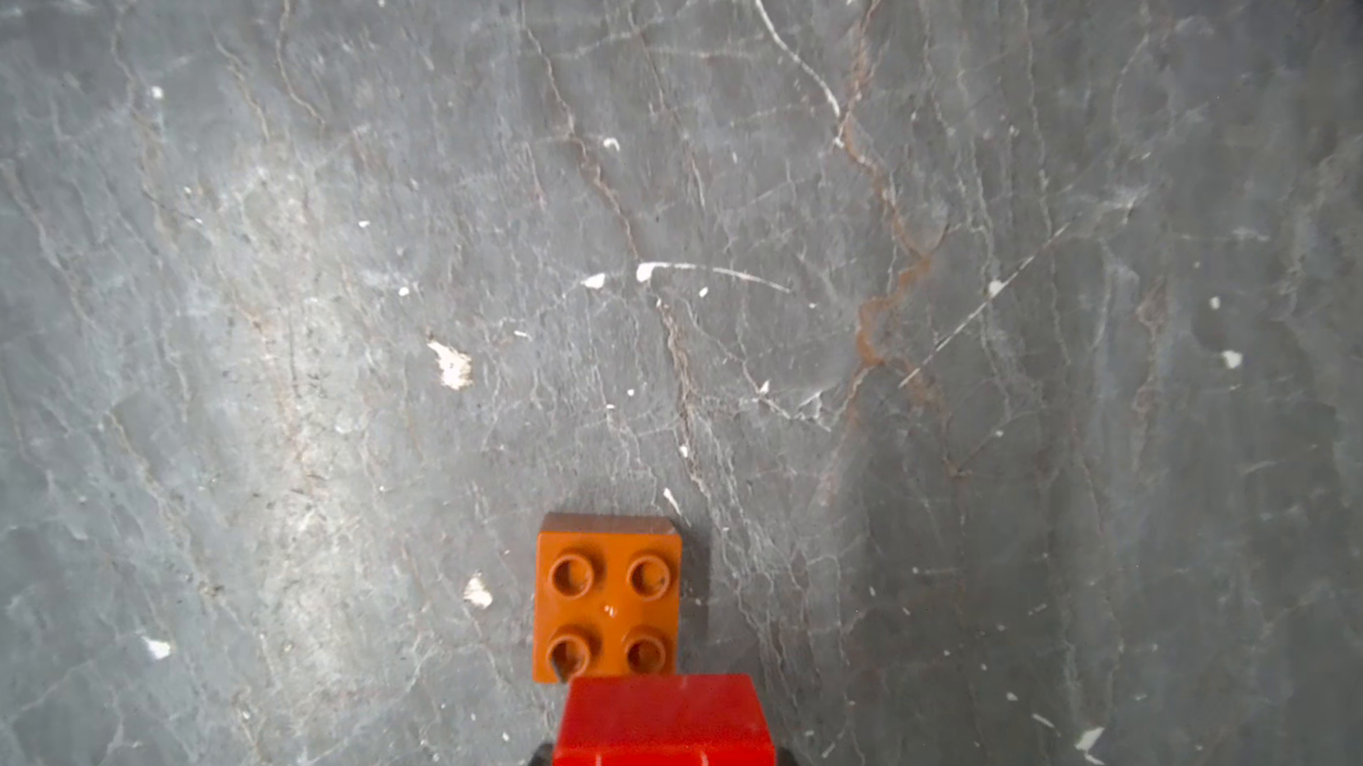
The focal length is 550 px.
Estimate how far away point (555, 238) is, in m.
0.131
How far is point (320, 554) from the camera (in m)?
0.131
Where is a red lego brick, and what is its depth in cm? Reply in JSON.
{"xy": [666, 748], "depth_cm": 7.7}
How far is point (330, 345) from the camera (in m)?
0.127
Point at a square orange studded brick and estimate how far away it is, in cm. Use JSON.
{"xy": [606, 604], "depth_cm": 11.6}
